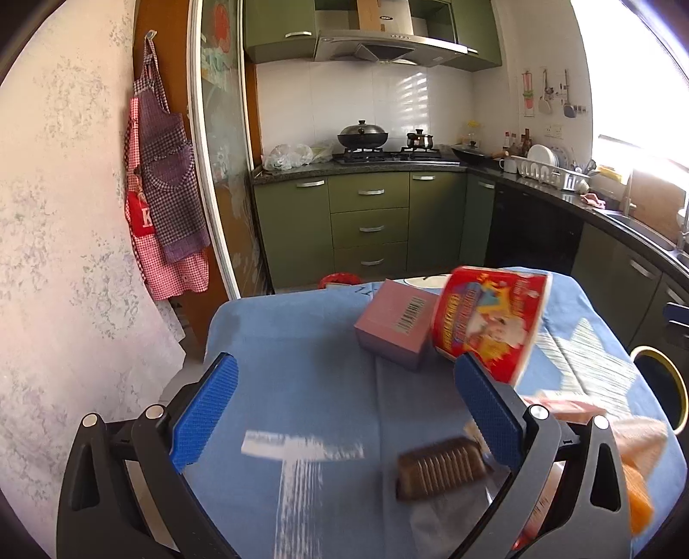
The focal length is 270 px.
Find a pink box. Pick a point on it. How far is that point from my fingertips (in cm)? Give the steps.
Where the fingertips would meet: at (341, 353), depth ≈ 13.1 cm
Pink box: at (394, 323), depth ≈ 27.6 cm
Ahead = object depth − fingertip depth = 27.6 − 13.1 = 14.5 cm
Right of the fingertips ≈ 5.6 cm
Down from the fingertips ≈ 0.7 cm
Distance = √(ahead² + right² + down²) = √(14.5² + 5.6² + 0.7²) = 15.6 cm
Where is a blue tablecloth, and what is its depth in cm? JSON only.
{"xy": [302, 387], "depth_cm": 27.5}
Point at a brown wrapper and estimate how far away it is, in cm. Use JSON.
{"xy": [439, 469], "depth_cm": 13.4}
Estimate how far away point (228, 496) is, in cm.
16.5
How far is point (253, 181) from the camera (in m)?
1.270
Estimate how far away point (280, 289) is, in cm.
163.3
